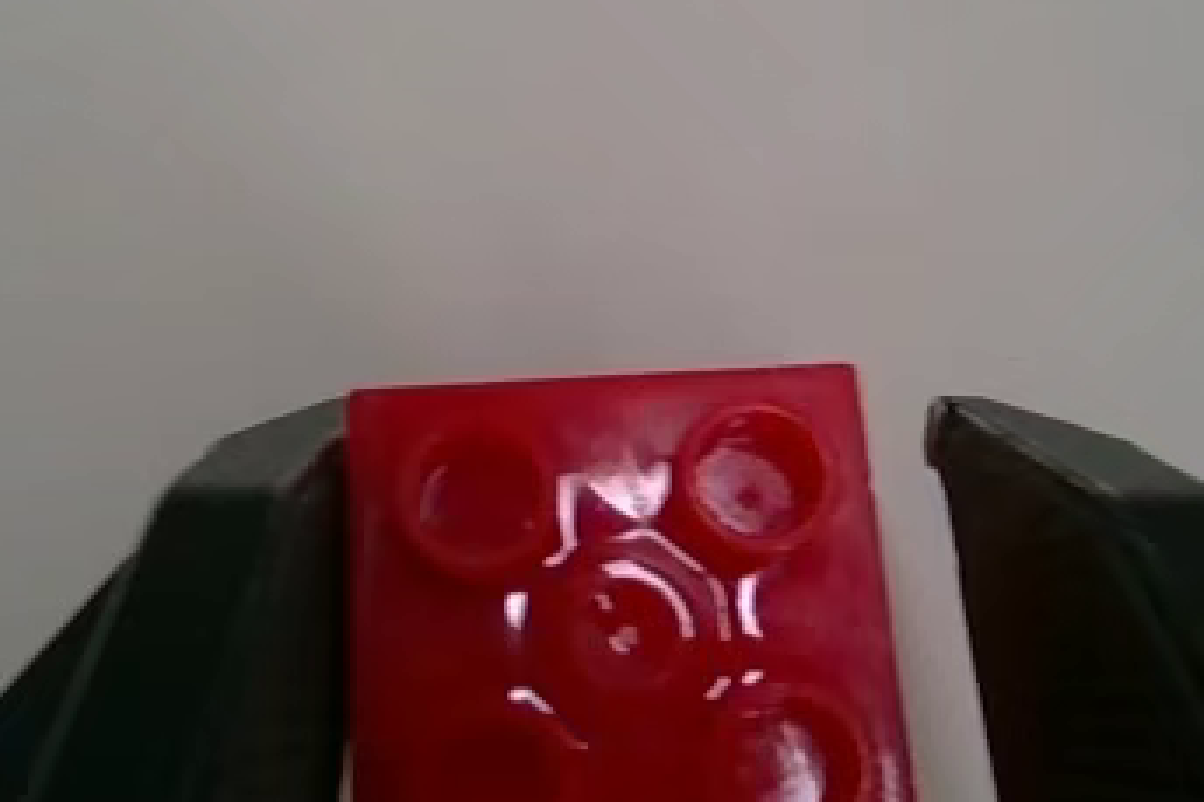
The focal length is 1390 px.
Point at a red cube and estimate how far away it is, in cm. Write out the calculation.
Location: (624, 677)
Endpoints: (350, 669), (888, 637)
Size in the image = √((888 − 350)² + (669 − 637)²) = 539 px
True size ≈ 3.2 cm
Distance = focal length × true size ÷ size in the image = 1390 × 3.2 ÷ 539 = 8.3 cm
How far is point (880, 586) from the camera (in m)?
0.084
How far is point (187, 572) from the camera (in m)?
0.069
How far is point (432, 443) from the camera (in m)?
0.085
